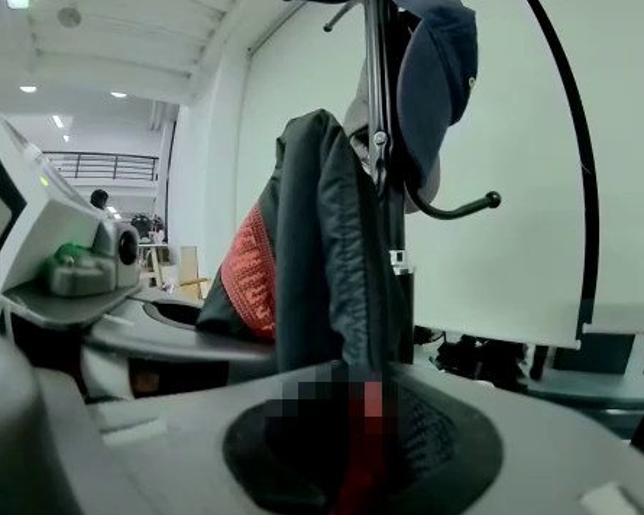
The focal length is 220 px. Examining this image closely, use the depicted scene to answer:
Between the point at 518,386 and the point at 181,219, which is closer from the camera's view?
the point at 518,386

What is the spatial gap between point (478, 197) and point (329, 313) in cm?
52.0

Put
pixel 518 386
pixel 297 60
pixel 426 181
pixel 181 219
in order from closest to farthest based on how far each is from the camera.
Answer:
pixel 426 181 < pixel 518 386 < pixel 297 60 < pixel 181 219

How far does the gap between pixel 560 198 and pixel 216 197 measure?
5.619 ft

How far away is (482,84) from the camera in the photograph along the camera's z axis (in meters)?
0.37

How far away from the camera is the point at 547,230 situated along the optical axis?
313mm

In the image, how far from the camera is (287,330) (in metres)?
0.10

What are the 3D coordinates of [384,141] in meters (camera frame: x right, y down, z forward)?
(0.054, -0.109, 0.181)

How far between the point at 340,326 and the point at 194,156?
2121 millimetres

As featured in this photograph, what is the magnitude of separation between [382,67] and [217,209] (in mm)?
1498

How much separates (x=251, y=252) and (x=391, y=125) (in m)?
0.17

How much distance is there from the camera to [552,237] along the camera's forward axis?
1.007 feet

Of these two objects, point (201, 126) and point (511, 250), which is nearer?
point (511, 250)

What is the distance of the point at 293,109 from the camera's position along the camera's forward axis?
984 millimetres

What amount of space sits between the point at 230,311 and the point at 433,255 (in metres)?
0.53

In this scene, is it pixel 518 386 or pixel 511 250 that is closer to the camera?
pixel 511 250

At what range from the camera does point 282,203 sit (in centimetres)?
10.4

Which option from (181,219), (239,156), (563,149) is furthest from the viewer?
(181,219)

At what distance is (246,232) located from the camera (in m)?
0.12

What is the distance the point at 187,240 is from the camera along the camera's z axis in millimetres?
1925

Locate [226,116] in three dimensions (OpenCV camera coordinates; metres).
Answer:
(-0.731, -1.003, 1.415)

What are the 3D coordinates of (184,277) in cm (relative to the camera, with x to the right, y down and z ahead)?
(-128.0, 18.1, 194.5)

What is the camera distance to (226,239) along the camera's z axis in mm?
1507
